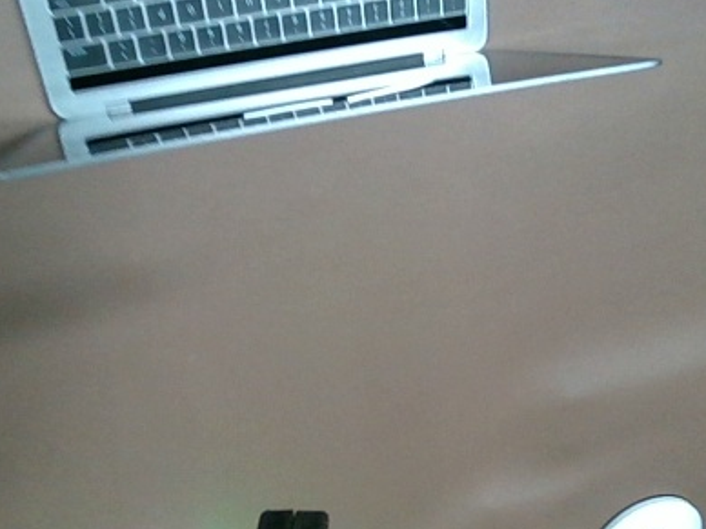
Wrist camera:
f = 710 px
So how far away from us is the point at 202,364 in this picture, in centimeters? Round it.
56 centimeters
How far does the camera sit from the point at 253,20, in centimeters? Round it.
47 centimeters
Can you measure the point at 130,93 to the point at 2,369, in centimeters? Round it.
23 centimeters
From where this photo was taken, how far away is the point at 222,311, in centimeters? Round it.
55 centimeters
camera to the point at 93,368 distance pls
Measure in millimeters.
538 millimeters
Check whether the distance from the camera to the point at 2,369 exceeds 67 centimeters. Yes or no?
No
